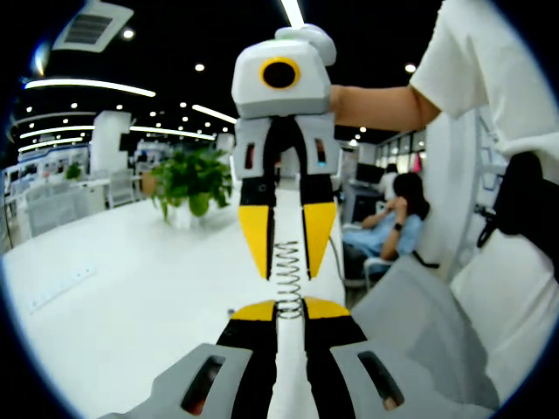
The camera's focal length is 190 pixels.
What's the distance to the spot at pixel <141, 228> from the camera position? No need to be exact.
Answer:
57 centimetres.
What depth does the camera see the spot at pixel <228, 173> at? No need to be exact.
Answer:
67 centimetres.
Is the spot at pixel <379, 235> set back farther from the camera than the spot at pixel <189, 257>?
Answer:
Yes.
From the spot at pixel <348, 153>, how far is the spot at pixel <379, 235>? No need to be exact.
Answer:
521 centimetres.
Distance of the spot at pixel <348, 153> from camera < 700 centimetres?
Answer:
Yes.
